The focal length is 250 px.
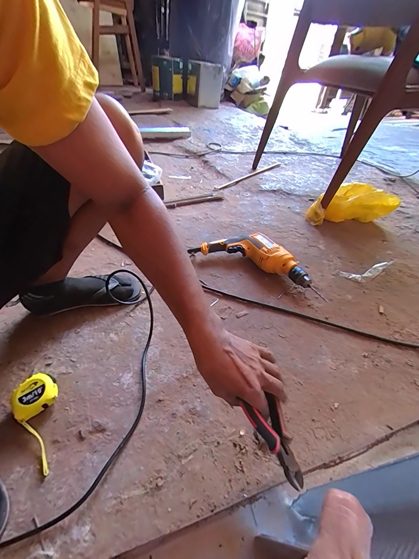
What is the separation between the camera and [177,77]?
1.926 metres

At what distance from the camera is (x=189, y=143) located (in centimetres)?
149.5

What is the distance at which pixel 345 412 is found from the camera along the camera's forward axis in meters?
0.439

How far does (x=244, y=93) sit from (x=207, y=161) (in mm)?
1489

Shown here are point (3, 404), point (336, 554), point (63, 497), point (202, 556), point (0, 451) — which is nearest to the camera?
point (336, 554)

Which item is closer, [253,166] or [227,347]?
[227,347]

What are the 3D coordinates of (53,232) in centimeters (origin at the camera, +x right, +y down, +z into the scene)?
(-26.2, -7.8, 41.3)

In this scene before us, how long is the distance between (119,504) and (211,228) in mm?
741

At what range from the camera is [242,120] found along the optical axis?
1.882m

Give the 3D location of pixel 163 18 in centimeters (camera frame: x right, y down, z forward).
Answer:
(-38.4, -216.2, 203.7)

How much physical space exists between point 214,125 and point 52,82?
5.921 feet

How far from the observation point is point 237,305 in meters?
0.623

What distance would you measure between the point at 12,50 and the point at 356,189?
1.048 meters

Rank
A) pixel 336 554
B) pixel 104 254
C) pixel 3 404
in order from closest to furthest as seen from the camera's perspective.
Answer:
pixel 336 554
pixel 3 404
pixel 104 254

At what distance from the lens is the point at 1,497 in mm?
339

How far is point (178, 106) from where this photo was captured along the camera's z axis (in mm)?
1948

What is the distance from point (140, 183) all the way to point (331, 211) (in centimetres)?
83.3

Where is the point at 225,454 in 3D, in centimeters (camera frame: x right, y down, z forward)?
(2.6, 28.1, 39.4)

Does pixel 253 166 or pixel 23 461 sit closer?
pixel 23 461

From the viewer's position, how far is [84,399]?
0.441 m

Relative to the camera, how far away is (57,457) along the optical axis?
0.384 m

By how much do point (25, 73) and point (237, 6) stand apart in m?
2.432

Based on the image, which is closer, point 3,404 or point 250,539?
point 250,539
